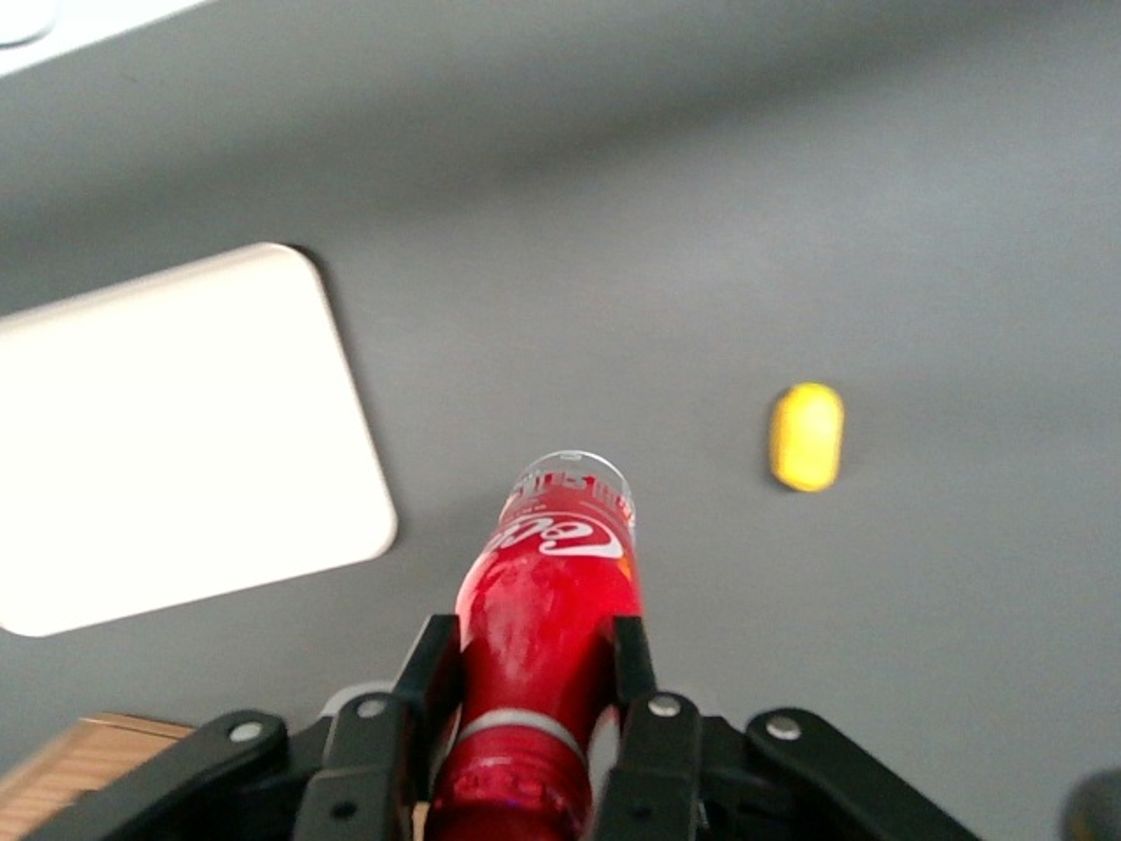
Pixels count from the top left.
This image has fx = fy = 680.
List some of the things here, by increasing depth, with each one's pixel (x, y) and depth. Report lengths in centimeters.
1. yellow capsule-shaped object: [806, 424], 49.3 cm
2. white rectangular board: [198, 430], 55.6 cm

